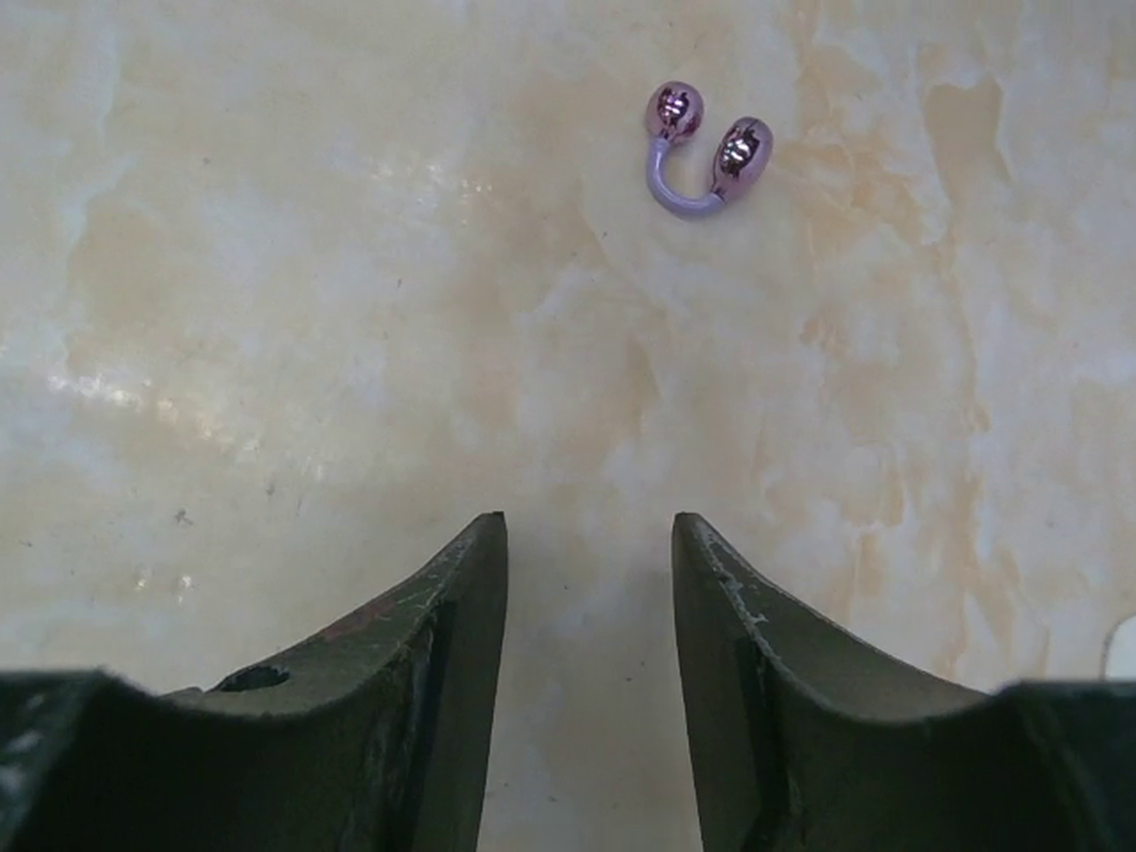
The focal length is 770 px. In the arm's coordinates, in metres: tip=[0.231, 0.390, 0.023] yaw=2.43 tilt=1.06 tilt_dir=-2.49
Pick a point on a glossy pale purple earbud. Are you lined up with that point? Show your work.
Glossy pale purple earbud: pixel (673, 110)
Where the gripper would land if lowered vertically: (571, 537)
Error right in the image ≈ 0.019 m
Error up in the image ≈ 0.094 m
Image right, in the arm's axes = (cos(yaw), sin(yaw)) = (cos(2.43), sin(2.43)) = (-0.757, 0.653)
Image up, in the arm's axes = (-sin(yaw), cos(yaw)) = (-0.653, -0.757)
Move = error right × image right + error up × image up = 0.019 × (-0.757, 0.653) + 0.094 × (-0.653, -0.757) = (-0.076, -0.059) m
New position = tip + move = (0.231, 0.390) + (-0.076, -0.059) = (0.155, 0.331) m
Length of the move = √((-0.076)² + (-0.059)²) = 0.096 m
Lined up (within 0.02 m)? 0.096 ≥ 0.02, so no
